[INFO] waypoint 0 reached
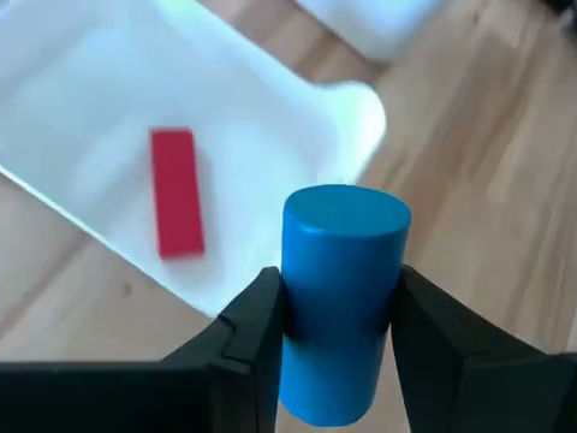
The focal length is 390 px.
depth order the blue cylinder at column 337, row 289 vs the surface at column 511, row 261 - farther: The surface at column 511, row 261.
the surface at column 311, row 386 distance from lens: 103 millimetres.
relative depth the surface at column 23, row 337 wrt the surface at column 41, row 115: -32 millimetres.
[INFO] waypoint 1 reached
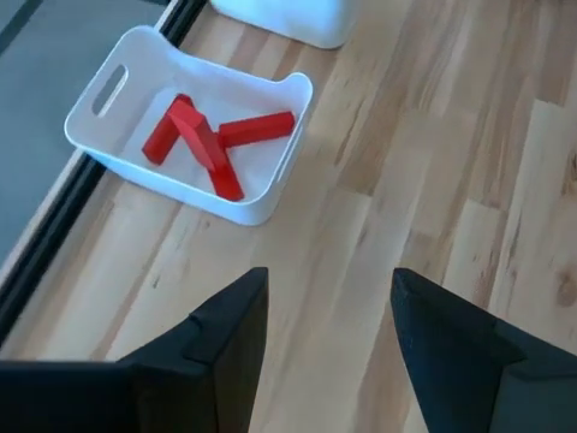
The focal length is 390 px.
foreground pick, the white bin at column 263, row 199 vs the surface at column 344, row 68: The white bin at column 263, row 199.
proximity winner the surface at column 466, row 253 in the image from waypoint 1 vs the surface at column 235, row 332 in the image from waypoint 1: The surface at column 235, row 332 in the image from waypoint 1.
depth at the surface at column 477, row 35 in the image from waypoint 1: 454 millimetres.
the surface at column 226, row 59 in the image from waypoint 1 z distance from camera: 463 millimetres.
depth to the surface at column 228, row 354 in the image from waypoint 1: 66 millimetres.
